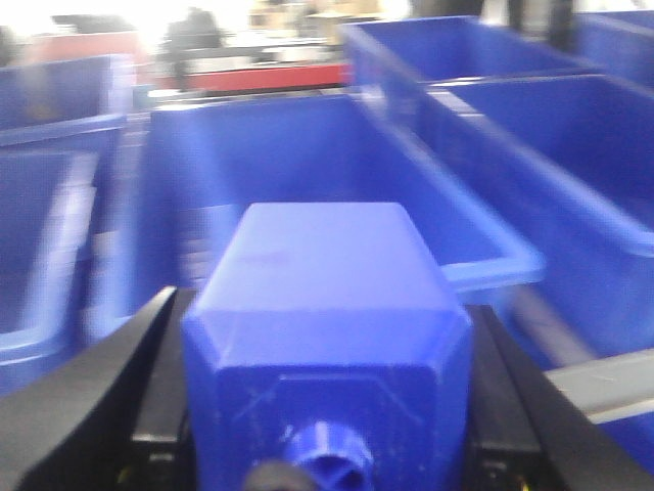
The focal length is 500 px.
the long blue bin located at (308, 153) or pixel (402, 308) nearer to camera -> pixel (402, 308)
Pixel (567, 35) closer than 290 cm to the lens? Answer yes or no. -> Yes
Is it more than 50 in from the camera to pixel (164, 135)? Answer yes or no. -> No
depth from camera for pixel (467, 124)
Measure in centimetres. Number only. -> 68.9
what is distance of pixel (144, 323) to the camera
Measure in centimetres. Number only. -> 9.8
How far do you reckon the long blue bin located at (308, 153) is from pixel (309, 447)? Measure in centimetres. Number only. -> 74.8
